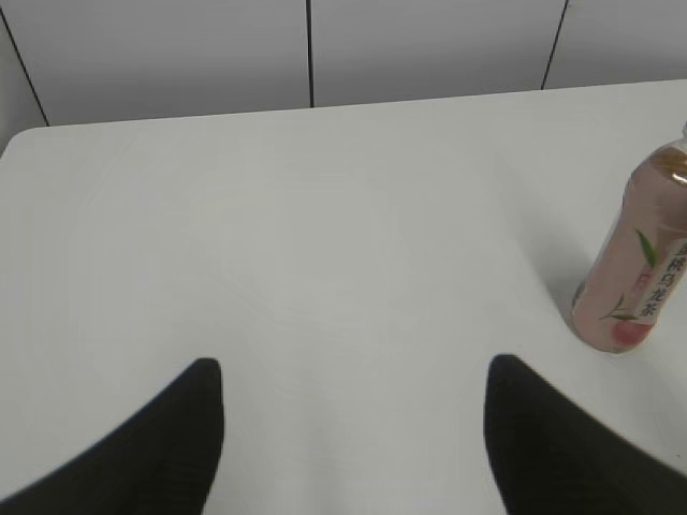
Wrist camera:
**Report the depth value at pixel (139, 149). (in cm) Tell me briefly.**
Looks like 51.6 cm.

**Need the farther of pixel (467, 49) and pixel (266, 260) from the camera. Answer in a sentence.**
Pixel (467, 49) is the farther one.

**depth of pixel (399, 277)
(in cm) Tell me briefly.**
Roughly 39.8 cm from the viewpoint.

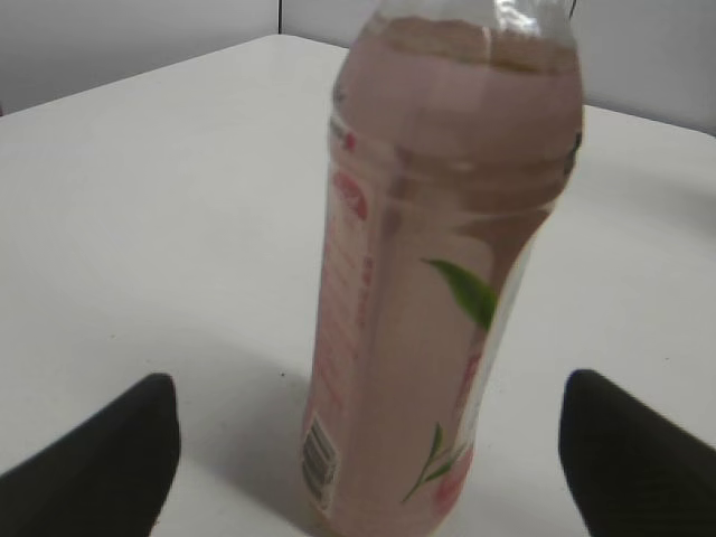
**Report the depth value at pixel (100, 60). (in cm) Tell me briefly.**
Looks like 56.5 cm.

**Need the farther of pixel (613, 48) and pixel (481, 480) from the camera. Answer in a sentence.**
Pixel (613, 48) is the farther one.

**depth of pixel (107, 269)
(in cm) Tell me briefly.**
Roughly 31.0 cm from the viewpoint.

